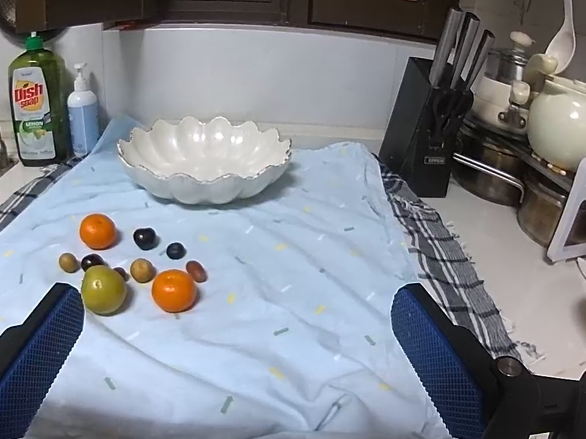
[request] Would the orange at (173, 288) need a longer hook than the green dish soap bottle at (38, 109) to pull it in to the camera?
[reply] no
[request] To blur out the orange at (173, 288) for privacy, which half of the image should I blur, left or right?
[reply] left
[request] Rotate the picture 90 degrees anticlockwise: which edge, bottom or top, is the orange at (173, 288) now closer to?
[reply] bottom
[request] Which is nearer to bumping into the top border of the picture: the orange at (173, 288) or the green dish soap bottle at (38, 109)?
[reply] the green dish soap bottle
